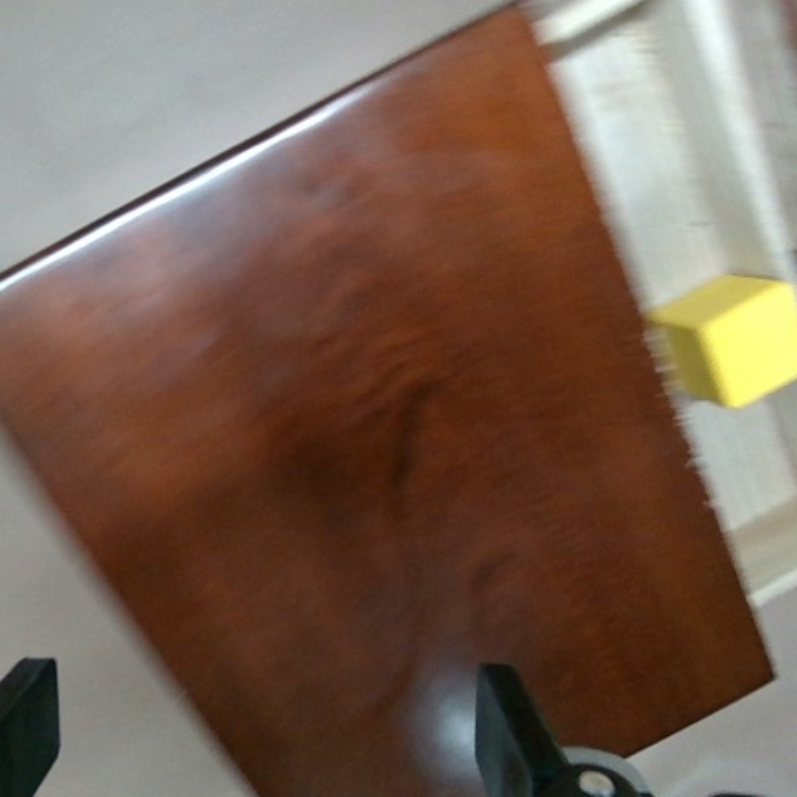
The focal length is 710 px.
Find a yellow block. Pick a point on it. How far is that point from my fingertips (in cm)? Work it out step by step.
Where the fingertips would meet: at (269, 679), depth ~ 16.4 cm
Yellow block: at (739, 338), depth ~ 34.7 cm
Ahead = object depth - fingertip depth = 34.7 - 16.4 = 18.3 cm
Right of the fingertips ~ 21.9 cm
Down from the fingertips ~ -9.7 cm
Straight-line distance = sqrt(ahead**2 + right**2 + down**2) = sqrt(18.3**2 + 21.9**2 + (-9.7)**2) = 30.1 cm
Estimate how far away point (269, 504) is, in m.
0.296
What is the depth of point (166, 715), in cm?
55.9
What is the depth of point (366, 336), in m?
0.282
